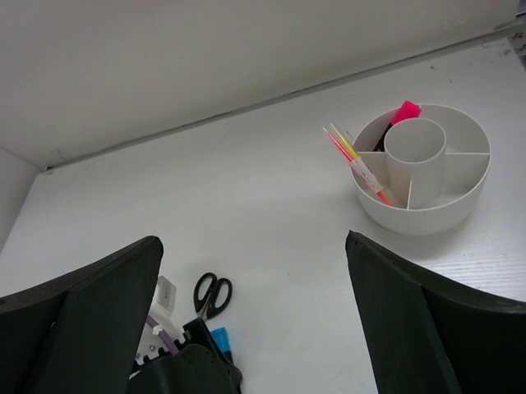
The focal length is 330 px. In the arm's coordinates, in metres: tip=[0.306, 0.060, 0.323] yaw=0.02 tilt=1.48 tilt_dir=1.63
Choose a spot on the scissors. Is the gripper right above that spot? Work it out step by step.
Scissors: at (207, 308)
Where the gripper would land: (361, 349)
Offset right in the picture ≈ -0.210 m
Offset up in the picture ≈ 0.069 m
Picture right, in the arm's axes = (cos(yaw), sin(yaw)) = (cos(0.02), sin(0.02)) = (1.000, 0.020)
Picture up, in the arm's axes = (-sin(yaw), cos(yaw)) = (-0.020, 1.000)
Move = offset right × picture right + offset up × picture up = -0.210 × (1.000, 0.020) + 0.069 × (-0.020, 1.000) = (-0.211, 0.065) m
Goal = tip + move = (0.306, 0.060) + (-0.211, 0.065) = (0.095, 0.125) m
Distance to move = √((-0.211)² + 0.065²) = 0.221 m
Lined up (within 0.02 m)? 0.221 ≥ 0.02, so no
